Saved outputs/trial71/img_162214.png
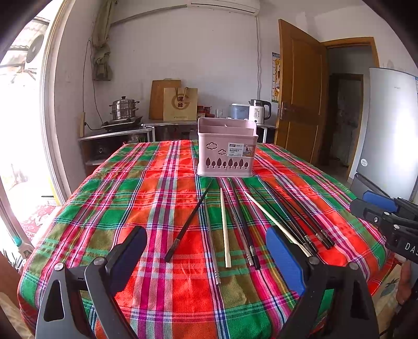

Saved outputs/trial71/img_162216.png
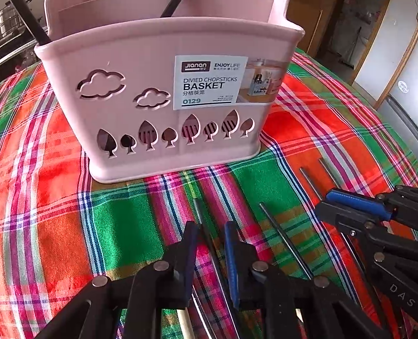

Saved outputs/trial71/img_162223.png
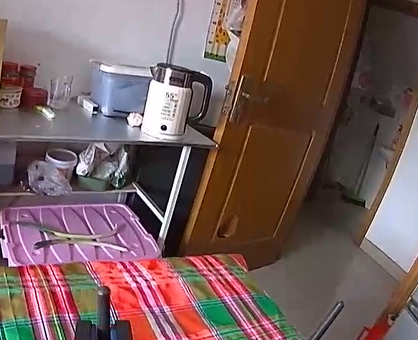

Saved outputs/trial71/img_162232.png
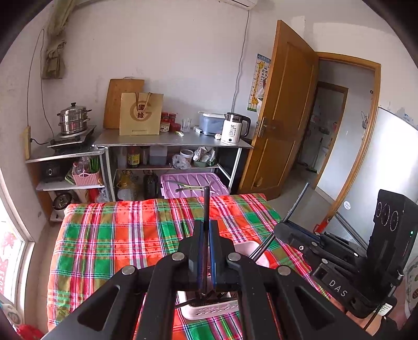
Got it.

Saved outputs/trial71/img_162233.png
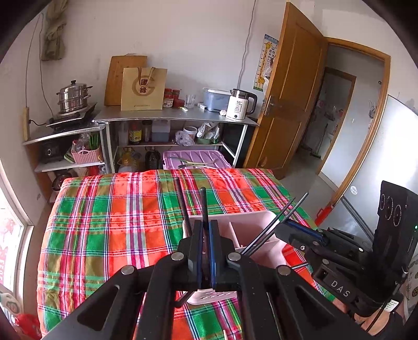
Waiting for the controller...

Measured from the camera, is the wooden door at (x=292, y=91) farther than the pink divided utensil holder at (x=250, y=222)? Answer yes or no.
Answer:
yes
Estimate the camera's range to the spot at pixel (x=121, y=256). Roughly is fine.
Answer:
Depth: 261 mm.
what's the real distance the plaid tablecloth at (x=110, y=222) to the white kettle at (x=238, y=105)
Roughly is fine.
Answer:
Somewhere around 1068 mm.
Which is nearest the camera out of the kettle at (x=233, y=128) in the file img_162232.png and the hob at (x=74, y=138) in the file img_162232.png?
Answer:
It's the hob.
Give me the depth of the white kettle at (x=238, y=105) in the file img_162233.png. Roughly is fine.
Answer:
Looks like 1036 mm.
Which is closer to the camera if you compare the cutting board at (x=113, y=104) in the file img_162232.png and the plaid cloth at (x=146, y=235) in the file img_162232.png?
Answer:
Should be the plaid cloth.
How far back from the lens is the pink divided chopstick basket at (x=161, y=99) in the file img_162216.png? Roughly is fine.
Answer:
102 mm, roughly.
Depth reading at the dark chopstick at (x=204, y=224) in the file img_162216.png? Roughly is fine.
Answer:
It's roughly 127 mm from the lens.
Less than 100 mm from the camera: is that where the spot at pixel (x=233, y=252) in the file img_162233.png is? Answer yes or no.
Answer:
yes
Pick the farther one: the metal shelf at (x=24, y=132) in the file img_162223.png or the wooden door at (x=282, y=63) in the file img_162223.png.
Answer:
The wooden door sits farther back.
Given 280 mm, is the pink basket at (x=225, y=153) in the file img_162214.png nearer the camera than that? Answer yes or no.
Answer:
no
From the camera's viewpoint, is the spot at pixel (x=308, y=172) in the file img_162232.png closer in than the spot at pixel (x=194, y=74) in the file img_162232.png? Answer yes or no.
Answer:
no
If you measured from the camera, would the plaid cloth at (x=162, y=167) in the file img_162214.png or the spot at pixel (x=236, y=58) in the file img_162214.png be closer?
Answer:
The plaid cloth at (x=162, y=167) in the file img_162214.png is in front.
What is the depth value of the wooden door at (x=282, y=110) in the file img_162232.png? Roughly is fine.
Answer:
Roughly 1225 mm.
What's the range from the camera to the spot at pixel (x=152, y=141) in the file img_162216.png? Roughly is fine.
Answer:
129 mm.
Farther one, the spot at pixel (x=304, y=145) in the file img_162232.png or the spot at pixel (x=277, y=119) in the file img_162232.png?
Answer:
The spot at pixel (x=304, y=145) in the file img_162232.png is further away.
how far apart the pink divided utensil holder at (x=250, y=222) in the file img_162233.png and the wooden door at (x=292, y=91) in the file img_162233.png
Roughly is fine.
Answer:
Around 1417 mm.
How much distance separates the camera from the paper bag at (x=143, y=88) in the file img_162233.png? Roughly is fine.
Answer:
Somewhere near 901 mm.
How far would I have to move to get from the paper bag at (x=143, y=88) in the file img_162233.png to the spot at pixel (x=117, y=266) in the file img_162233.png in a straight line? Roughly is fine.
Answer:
My estimate is 1072 mm.
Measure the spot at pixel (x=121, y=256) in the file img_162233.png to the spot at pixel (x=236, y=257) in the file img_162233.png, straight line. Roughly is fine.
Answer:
About 282 mm.
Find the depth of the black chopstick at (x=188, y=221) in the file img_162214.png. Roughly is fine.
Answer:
249 mm or so.
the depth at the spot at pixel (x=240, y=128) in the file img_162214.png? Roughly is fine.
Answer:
Around 396 mm.
